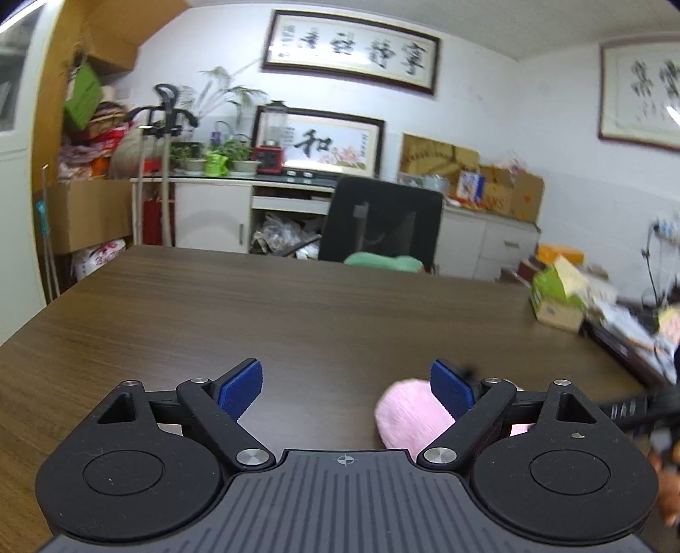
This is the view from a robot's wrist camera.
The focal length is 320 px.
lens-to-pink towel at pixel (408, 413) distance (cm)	22
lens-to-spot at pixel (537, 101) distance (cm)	159
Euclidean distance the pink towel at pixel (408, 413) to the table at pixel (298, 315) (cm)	22
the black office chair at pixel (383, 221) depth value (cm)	118
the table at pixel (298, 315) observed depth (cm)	41
